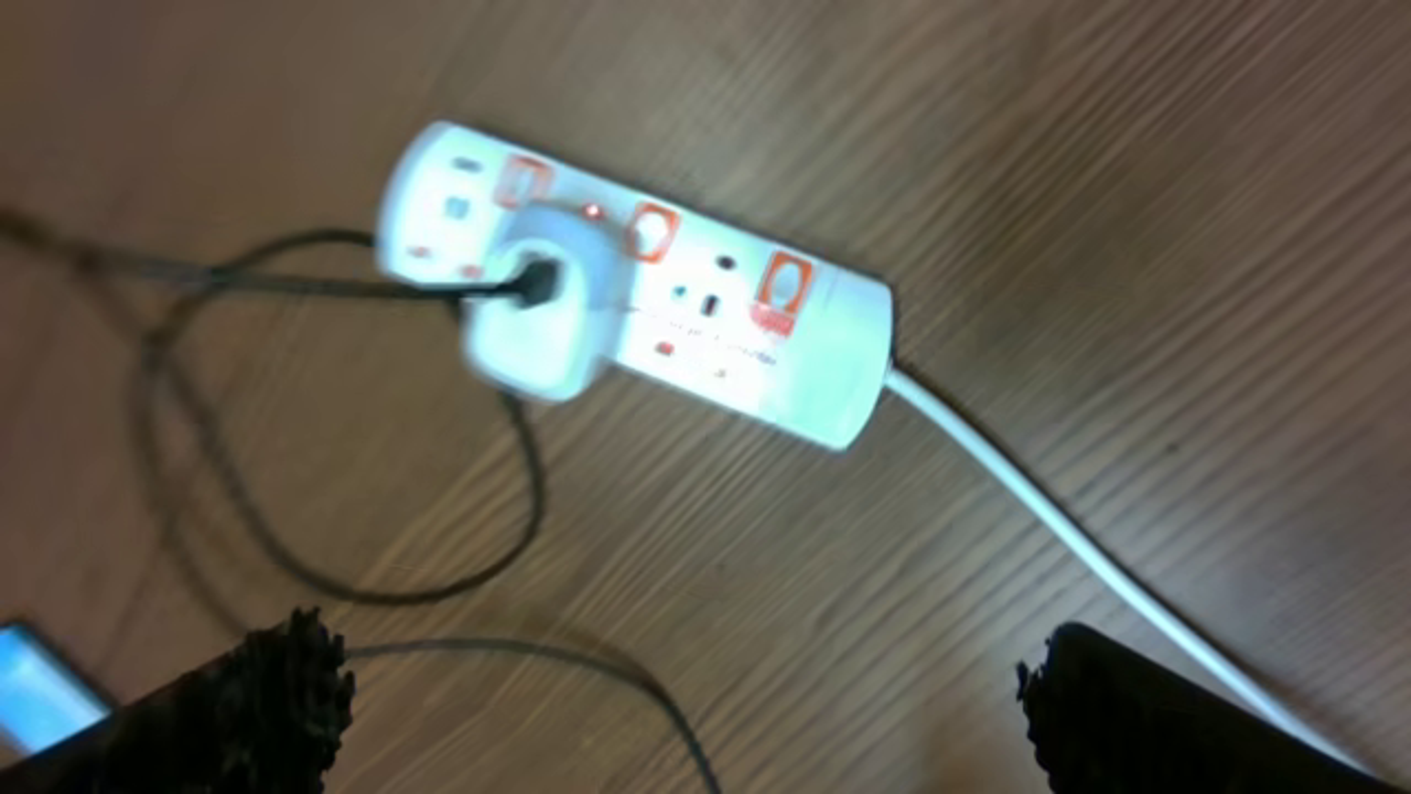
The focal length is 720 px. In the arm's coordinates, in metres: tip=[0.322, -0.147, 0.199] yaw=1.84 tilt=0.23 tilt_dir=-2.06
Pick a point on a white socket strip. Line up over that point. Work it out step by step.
White socket strip: pixel (757, 327)
Going straight down, the gripper lands at: (784, 358)
Error right in the picture ≈ -0.011 m
Error up in the picture ≈ 0.011 m
Picture right, in the arm's axes = (cos(yaw), sin(yaw)) = (cos(1.84), sin(1.84)) = (-0.266, 0.964)
Picture up, in the arm's axes = (-sin(yaw), cos(yaw)) = (-0.964, -0.266)
Move = error right · picture right + error up · picture up = -0.011 · (-0.266, 0.964) + 0.011 · (-0.964, -0.266) = (-0.008, -0.014) m
Target = tip + move = (0.322, -0.147) + (-0.008, -0.014) = (0.314, -0.161) m
Length of the move = √((-0.008)² + (-0.014)²) = 0.016 m
Lined up before the move (within 0.02 m)? 0.016 < 0.02, so yes
